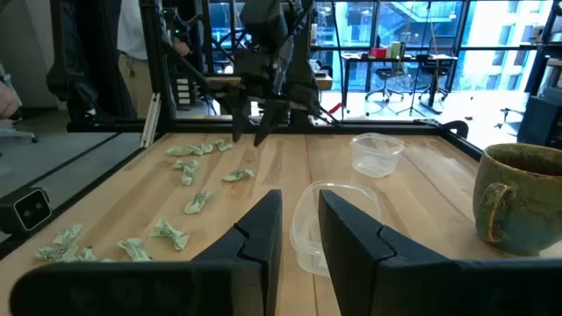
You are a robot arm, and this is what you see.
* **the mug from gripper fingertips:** 0.300 m
